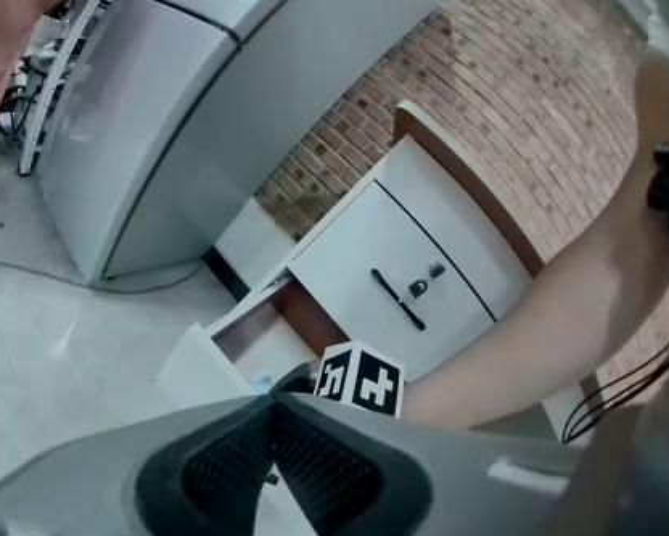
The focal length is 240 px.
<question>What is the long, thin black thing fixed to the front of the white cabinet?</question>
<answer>It is a handle.</answer>
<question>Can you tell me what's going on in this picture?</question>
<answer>A tilted view from behind a dark gripper shows a person's arm reaching down by a white cabinet with an open drawer, with a large pale appliance and a brick-patterned surface nearby.</answer>
<question>At what distance from the camera does the surface at (126,330) appear? Use a full sentence.</question>
<answer>The surface at (126,330) appears at a camera distance of 490 mm.</answer>
<question>Looking at this photo, what's the depth of the drawer at (227,346)? Tell me briefly.</question>
<answer>The drawer at (227,346) is at a depth of 385 mm.</answer>
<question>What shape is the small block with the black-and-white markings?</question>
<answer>It is shaped like a cube.</answer>
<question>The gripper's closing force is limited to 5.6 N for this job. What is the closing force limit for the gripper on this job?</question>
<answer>The closing force limit is 5.6 N.</answer>
